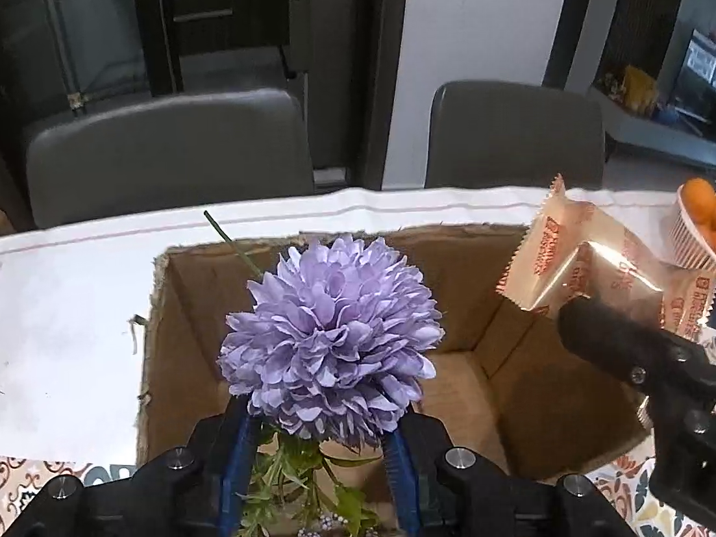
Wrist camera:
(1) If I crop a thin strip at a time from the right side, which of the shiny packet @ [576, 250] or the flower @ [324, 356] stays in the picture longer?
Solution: the flower
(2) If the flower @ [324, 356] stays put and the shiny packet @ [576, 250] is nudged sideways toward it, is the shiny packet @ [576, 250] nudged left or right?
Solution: left
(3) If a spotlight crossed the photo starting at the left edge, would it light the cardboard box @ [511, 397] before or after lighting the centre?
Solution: after
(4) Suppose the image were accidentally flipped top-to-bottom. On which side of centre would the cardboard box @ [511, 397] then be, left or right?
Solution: right
